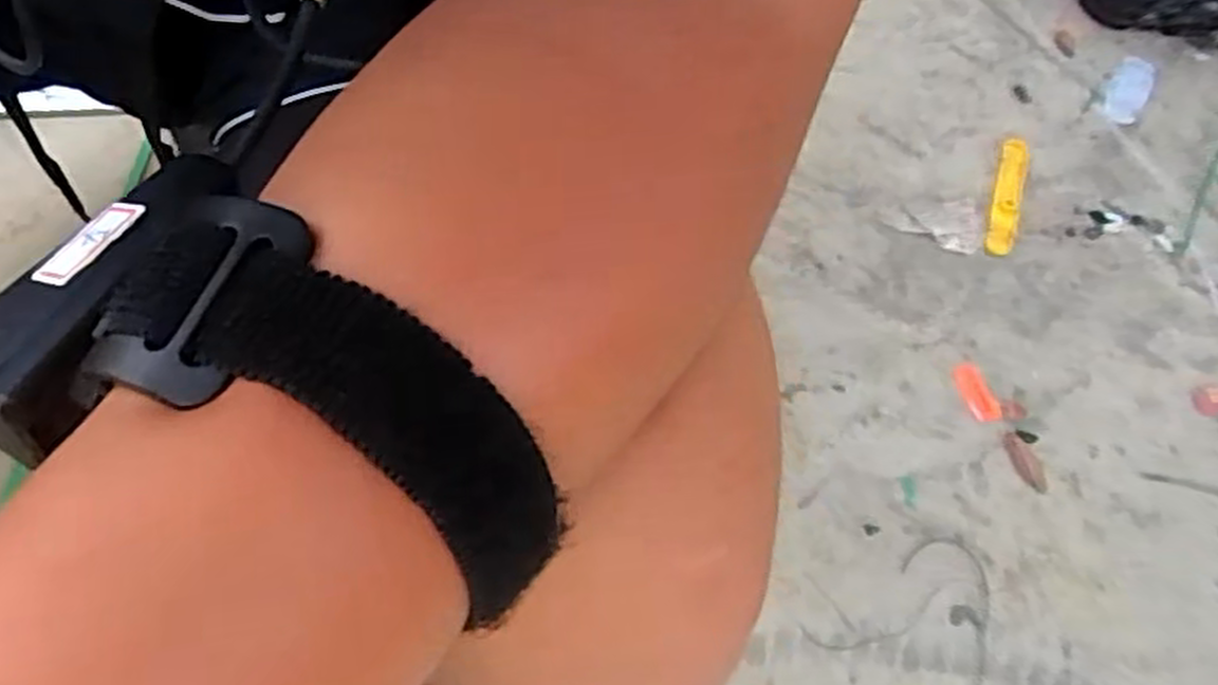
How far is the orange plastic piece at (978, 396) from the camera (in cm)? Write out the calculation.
Edges: (958, 364), (994, 423)
Real span ≈ 6.5 cm
Span in the image = √((994 - 958)² + (423 - 364)²) = 69 px
Focal length ≈ 850 px
Distance = focal length · real span / span in the image = 850 · 6.5 / 69 = 80.1 cm
